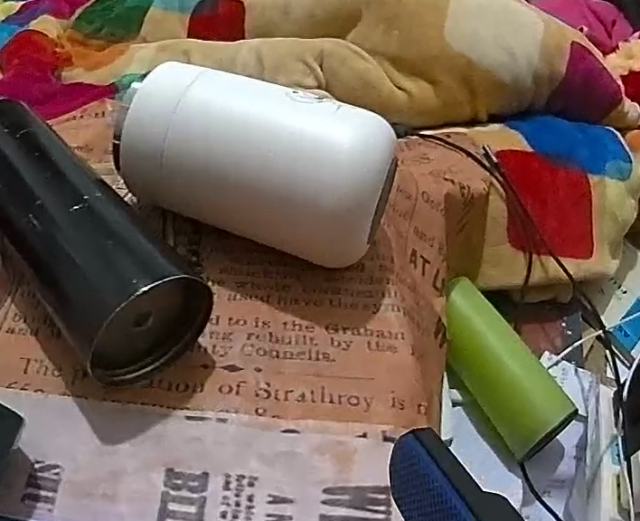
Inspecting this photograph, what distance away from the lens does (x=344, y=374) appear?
0.860 feet

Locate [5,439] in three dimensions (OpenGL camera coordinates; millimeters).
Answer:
(-110, -66, -171)

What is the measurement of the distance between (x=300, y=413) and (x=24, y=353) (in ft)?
0.445

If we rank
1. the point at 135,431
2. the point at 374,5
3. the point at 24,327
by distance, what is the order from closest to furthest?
1. the point at 135,431
2. the point at 24,327
3. the point at 374,5

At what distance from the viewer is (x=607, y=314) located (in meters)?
0.603

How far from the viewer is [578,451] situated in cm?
44.5

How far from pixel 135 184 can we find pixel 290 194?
0.087 metres

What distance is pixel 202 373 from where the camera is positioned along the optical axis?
0.822ft

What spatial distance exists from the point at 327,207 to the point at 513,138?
0.394m

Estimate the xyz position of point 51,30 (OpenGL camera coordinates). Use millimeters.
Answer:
(-351, 328, -664)

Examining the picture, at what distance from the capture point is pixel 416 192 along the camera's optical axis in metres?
0.401

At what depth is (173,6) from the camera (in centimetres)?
70.4

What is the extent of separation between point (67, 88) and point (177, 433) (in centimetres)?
50.5

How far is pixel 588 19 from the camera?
109.7 centimetres

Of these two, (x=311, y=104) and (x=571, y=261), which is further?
(x=571, y=261)

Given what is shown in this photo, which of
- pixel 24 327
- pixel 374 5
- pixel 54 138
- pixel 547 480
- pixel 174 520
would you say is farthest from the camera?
pixel 374 5

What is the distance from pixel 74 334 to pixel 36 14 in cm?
71.5

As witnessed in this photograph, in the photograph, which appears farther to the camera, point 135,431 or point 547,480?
point 547,480

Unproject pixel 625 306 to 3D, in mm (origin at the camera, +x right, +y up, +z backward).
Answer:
(389, -50, -623)

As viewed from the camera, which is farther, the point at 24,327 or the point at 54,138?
the point at 54,138

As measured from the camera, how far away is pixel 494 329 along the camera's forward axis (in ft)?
1.479

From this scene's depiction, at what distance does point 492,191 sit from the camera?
1.710ft

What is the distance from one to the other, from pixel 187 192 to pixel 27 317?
106mm
